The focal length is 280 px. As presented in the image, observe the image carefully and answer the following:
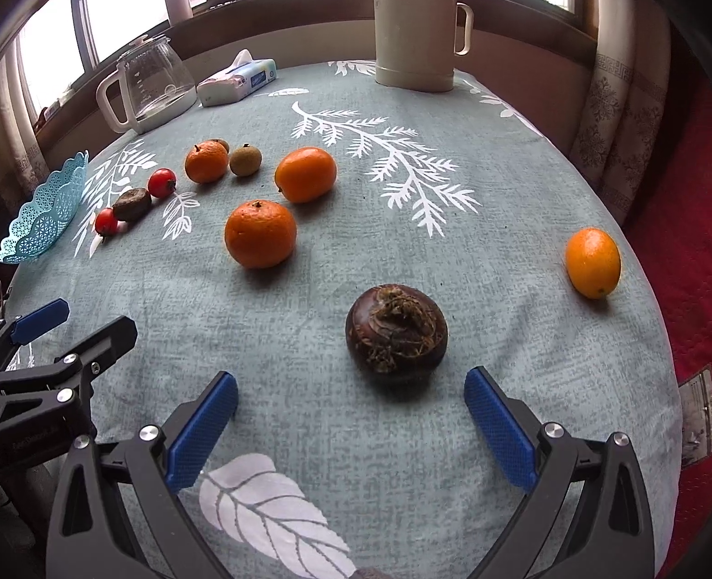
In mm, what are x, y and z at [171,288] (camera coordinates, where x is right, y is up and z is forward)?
(-113, 1, 146)

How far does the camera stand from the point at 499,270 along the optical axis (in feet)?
0.461

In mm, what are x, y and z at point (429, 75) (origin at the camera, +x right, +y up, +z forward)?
(107, 308, 308)

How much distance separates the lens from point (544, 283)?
132mm

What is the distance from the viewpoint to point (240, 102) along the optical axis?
0.337 metres

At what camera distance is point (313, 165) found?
0.163m

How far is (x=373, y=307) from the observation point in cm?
10.9

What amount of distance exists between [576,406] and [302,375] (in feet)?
0.407

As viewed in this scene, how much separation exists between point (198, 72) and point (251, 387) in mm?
784

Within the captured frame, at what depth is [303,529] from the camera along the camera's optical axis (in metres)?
0.076

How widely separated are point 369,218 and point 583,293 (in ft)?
0.454

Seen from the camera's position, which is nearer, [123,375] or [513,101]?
[123,375]

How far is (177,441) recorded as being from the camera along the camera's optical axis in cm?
6.1

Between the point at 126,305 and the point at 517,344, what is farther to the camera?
the point at 126,305

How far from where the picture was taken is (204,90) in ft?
1.110

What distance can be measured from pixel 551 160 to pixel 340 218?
219mm

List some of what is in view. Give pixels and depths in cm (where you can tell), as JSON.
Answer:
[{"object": "small oval kumquat", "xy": [593, 263]}, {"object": "bench", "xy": [512, 311], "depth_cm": 12.5}, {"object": "dark water chestnut", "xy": [396, 334]}]

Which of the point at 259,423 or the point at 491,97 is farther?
the point at 491,97
